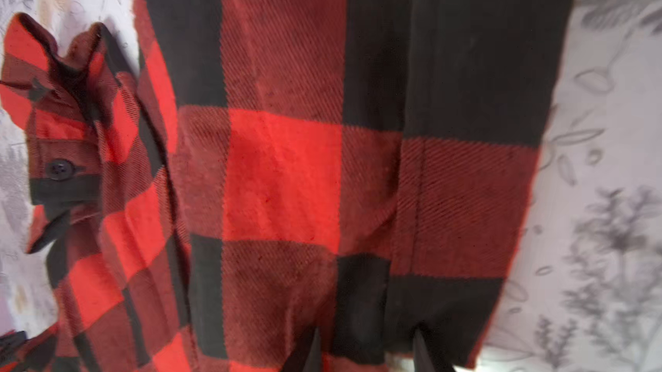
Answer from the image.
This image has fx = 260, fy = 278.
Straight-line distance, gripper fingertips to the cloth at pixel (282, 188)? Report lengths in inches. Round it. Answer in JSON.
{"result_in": 2}
